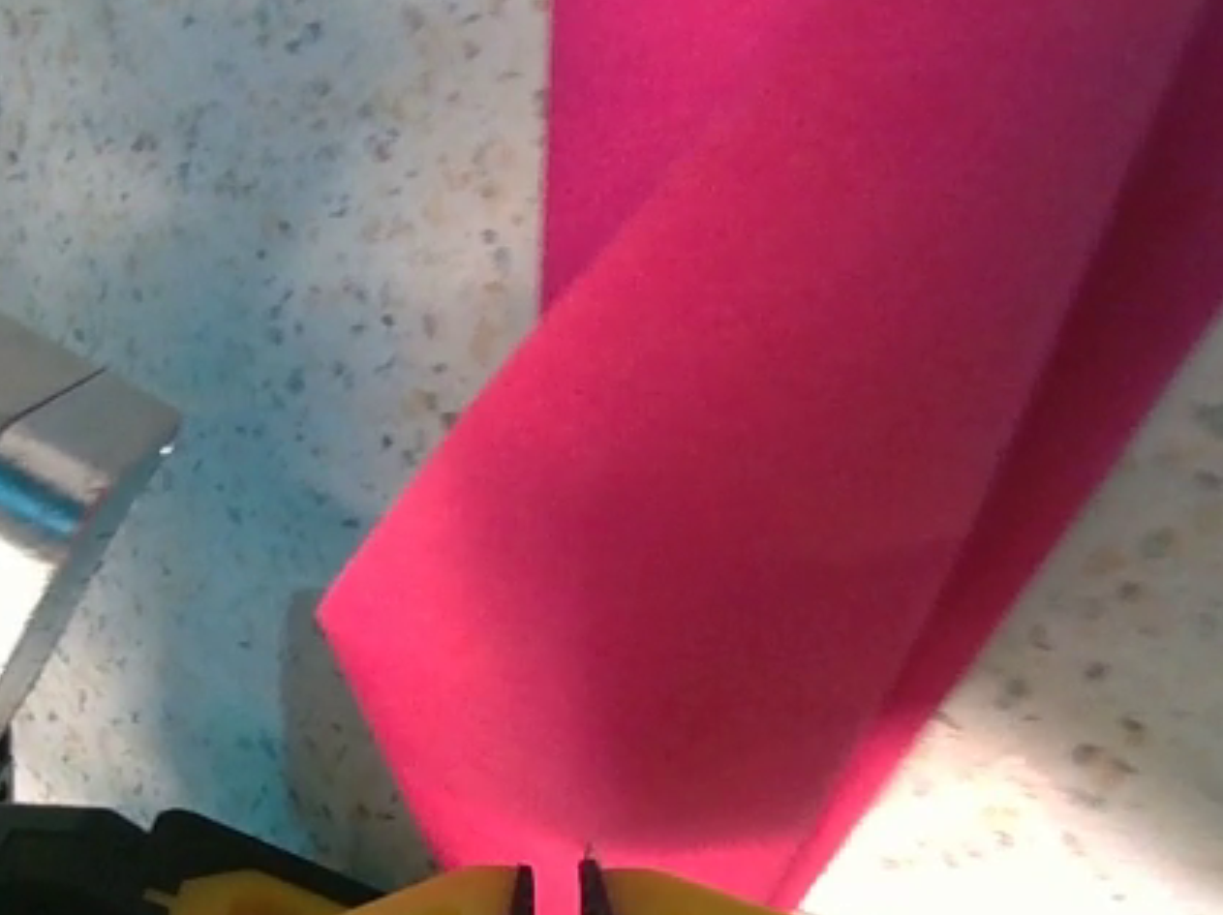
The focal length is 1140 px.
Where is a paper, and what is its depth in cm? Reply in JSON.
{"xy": [933, 123], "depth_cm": 9.0}
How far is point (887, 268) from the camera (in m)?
0.093
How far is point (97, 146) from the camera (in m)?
0.177
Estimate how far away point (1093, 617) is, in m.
0.099
